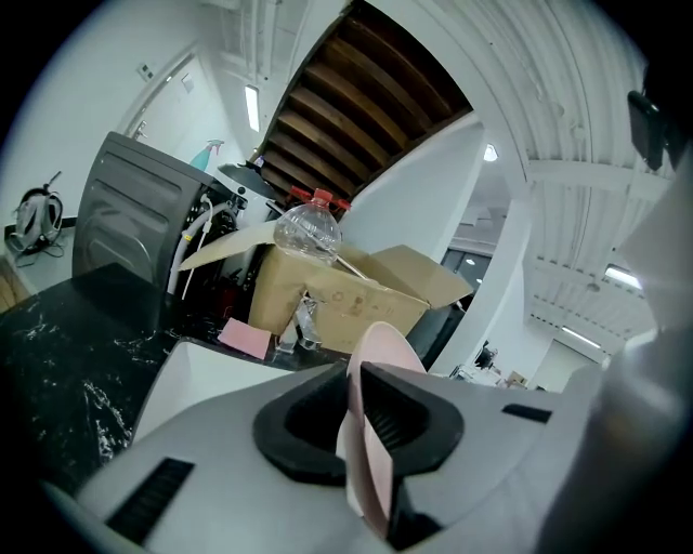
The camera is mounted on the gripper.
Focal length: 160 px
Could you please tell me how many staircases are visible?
There is one staircase.
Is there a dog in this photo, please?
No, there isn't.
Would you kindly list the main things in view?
Open cardboard box, clear plastic bottle, spray bottle, pink items, black gripper, wooden stairs, ceiling lights
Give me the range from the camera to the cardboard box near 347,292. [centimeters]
43.4
